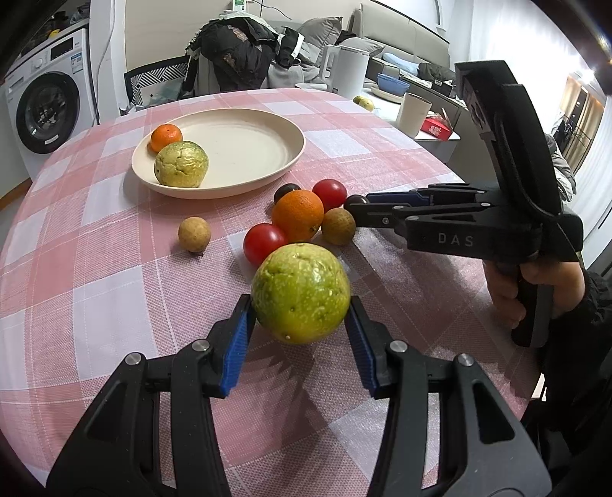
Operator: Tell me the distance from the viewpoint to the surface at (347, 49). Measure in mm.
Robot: 784 mm or so.
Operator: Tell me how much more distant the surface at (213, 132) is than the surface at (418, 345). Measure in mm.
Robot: Approximately 172 mm.
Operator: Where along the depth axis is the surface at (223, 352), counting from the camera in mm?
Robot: The camera is 73 mm from the surface at (223, 352).
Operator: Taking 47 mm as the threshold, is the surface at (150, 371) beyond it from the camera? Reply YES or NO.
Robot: YES
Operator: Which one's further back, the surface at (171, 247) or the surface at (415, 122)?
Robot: Farther: the surface at (415, 122)
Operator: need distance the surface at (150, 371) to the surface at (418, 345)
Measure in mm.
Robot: approx 186 mm
